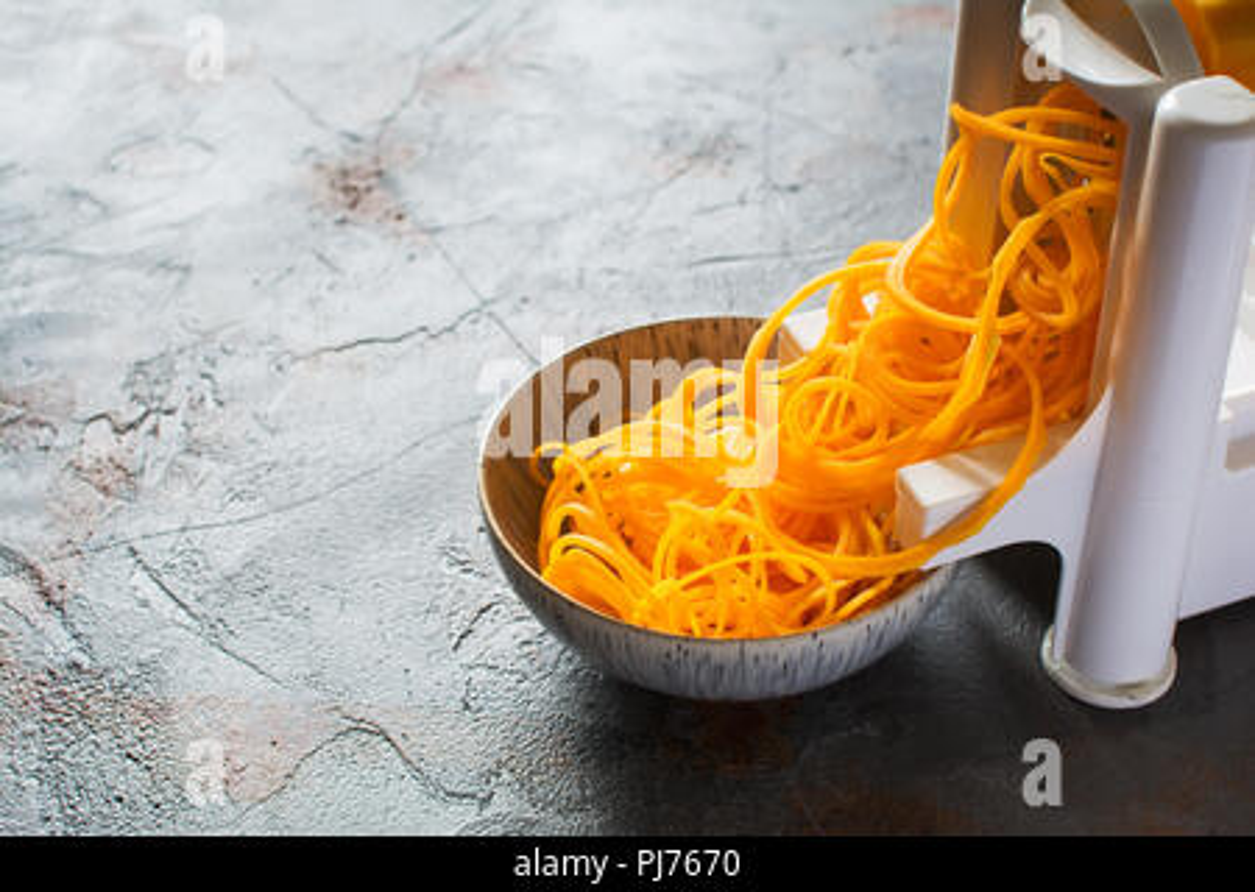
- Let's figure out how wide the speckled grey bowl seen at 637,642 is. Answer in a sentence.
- It's about 14.0 cm across.
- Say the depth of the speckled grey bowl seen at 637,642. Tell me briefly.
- Close to 74.3 cm.
